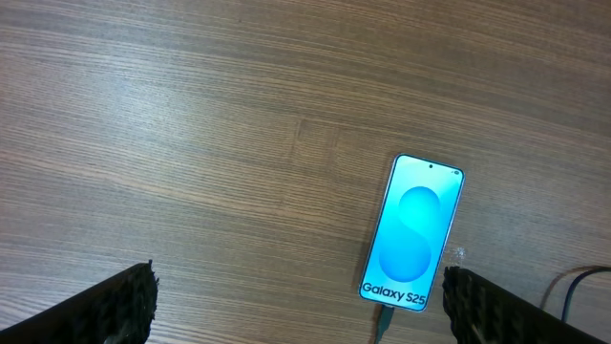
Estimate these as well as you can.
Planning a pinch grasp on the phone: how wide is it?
7.0 centimeters
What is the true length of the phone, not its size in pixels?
14.5 centimeters
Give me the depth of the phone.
29.6 centimeters
